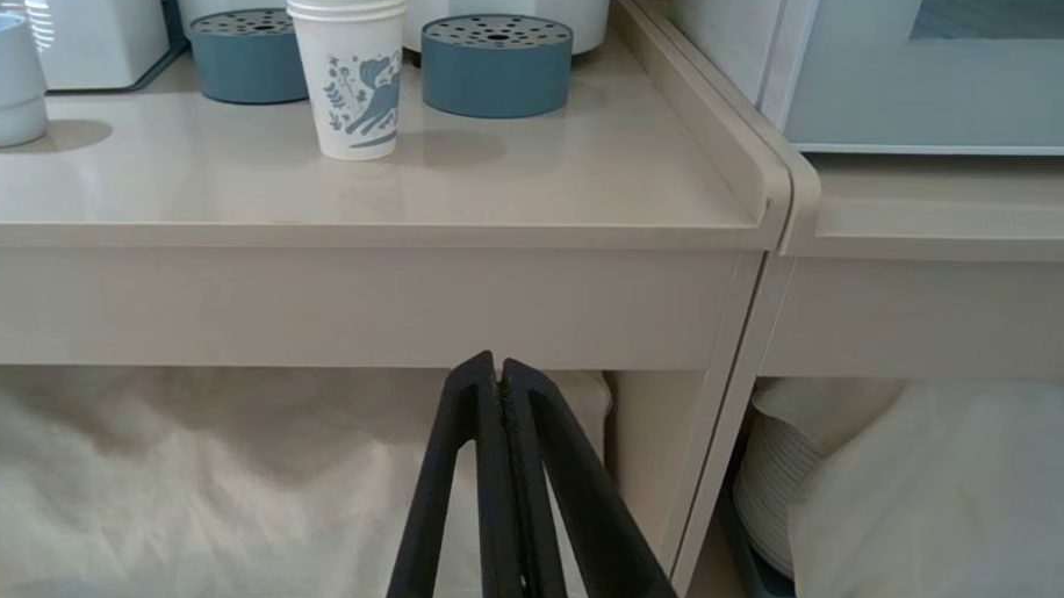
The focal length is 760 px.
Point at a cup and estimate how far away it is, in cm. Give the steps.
Pixel: (350, 74)
Opposite edges: (303, 74), (401, 74)
Span in the image = 401 - 303 = 98 px
Actual span ≈ 6.1 cm
Depth = focal length · actual span / span in the image = 760 · 6.1 / 98 = 47.3 cm
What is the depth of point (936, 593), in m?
0.723
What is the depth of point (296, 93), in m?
0.606
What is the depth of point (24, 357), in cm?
50.0
